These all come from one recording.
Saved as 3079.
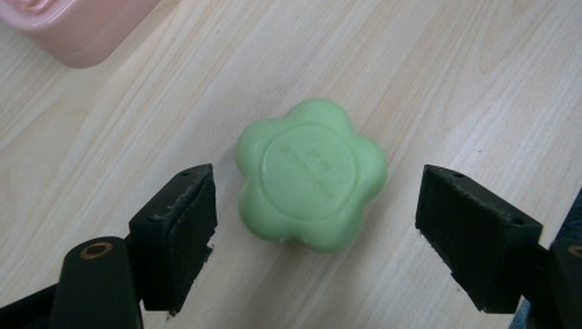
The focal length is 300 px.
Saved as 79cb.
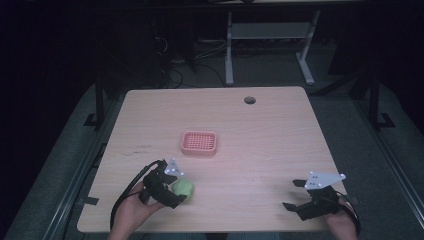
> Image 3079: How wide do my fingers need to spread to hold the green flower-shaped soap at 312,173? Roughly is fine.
6cm
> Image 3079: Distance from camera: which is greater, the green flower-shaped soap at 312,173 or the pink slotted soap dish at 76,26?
the pink slotted soap dish
